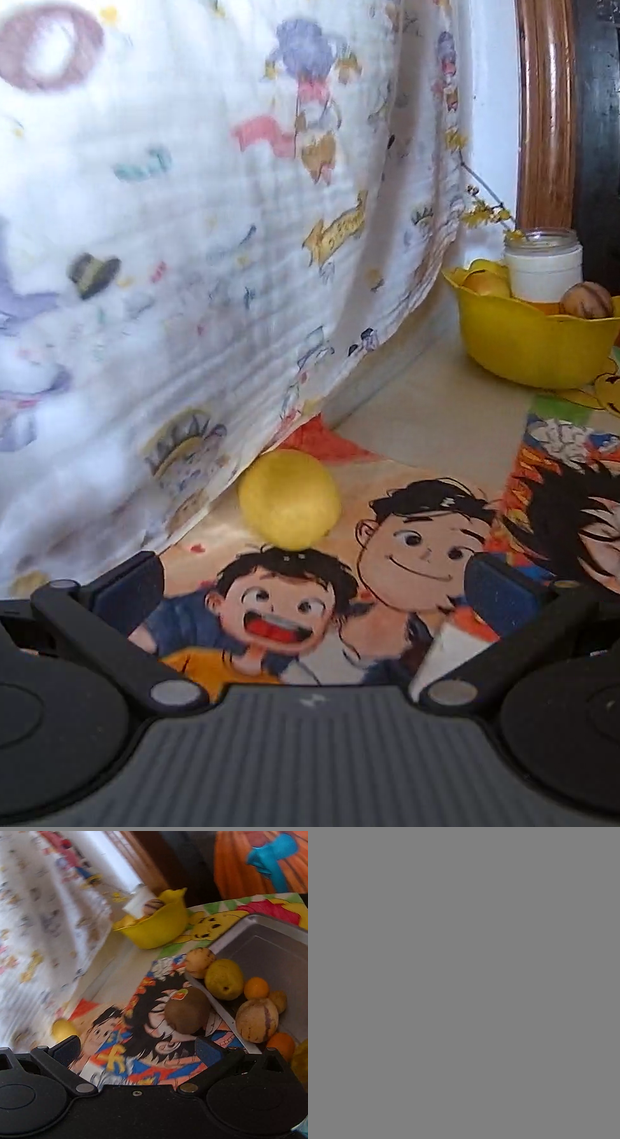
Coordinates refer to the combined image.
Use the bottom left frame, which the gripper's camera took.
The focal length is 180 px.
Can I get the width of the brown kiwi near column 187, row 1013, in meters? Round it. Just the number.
0.06

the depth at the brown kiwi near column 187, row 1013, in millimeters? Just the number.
201

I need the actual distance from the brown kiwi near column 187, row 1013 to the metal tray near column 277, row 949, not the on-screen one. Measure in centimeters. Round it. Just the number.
19

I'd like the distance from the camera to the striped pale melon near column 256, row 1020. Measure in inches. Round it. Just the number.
5

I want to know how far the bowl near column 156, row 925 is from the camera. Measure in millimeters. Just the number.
378

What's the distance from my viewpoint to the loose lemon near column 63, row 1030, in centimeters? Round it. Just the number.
34

